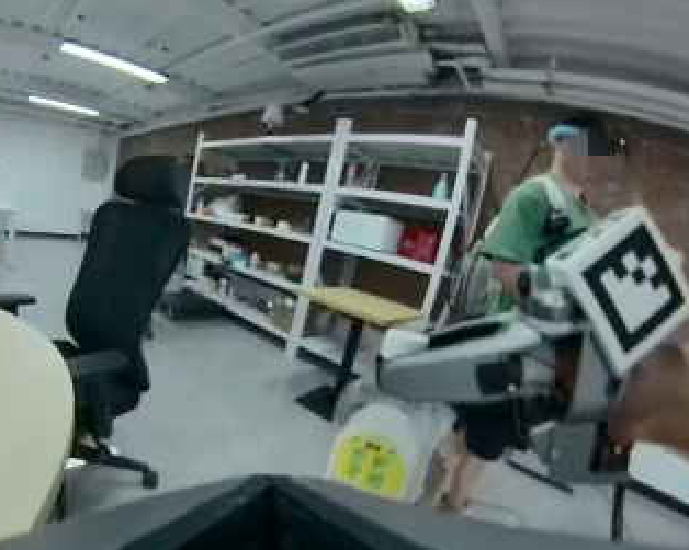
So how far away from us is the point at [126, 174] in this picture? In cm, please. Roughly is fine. Depth: 94 centimetres.
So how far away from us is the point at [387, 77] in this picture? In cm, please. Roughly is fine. Depth: 270 centimetres.
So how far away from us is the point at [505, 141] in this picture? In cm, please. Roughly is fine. Depth: 247 centimetres.
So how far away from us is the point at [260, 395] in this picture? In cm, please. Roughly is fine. Depth: 182 centimetres.
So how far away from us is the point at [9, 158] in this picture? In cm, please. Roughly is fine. Depth: 371 centimetres.
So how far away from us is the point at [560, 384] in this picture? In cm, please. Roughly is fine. Depth: 19 centimetres.
